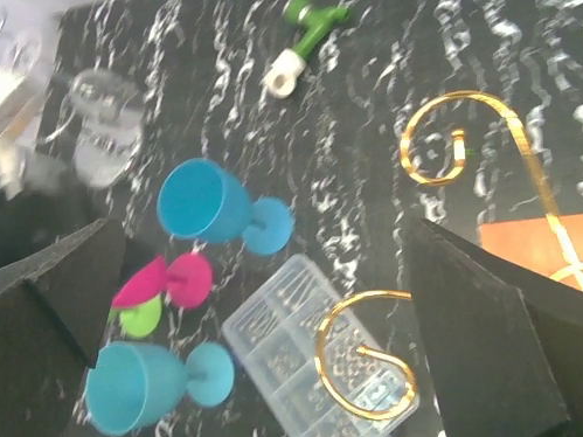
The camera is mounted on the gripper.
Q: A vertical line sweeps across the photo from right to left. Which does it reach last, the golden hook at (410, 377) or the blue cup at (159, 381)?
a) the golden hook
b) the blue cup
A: b)
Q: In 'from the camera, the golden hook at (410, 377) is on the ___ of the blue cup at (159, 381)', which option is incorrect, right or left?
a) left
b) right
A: a)
